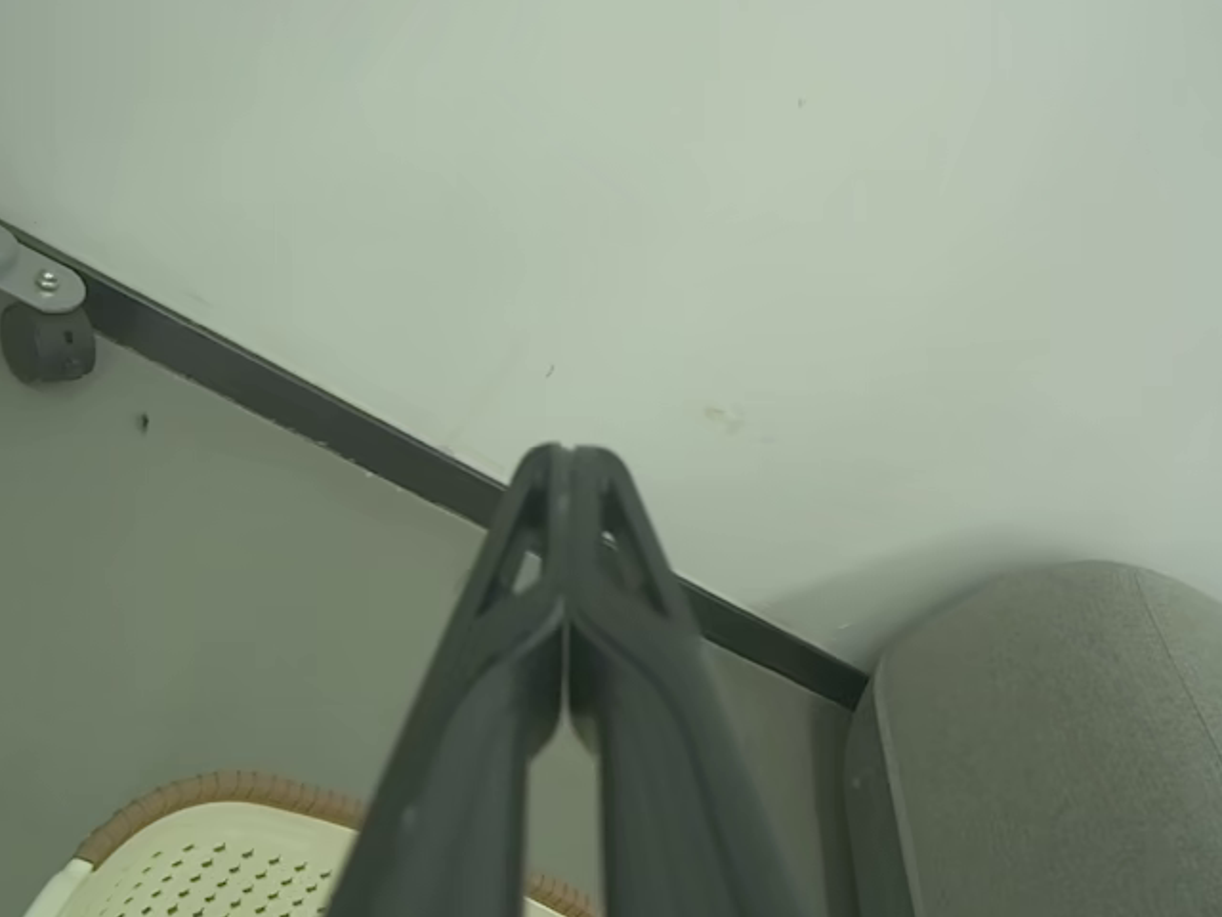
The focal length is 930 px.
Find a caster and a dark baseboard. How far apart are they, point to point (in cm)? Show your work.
Caster: at (48, 341), depth ~ 63.2 cm
Dark baseboard: at (142, 327), depth ~ 70.5 cm
Offset across the image ~ 3.7 cm
Depth offset = 70.5 - 63.2 = 7.3 cm
Straight-line distance = sqrt(offset across the image**2 + depth offset**2) = sqrt(3.7**2 + 7.3**2) = 8.2 cm
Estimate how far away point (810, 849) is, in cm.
77.0
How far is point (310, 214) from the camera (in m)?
0.63
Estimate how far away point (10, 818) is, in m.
0.48
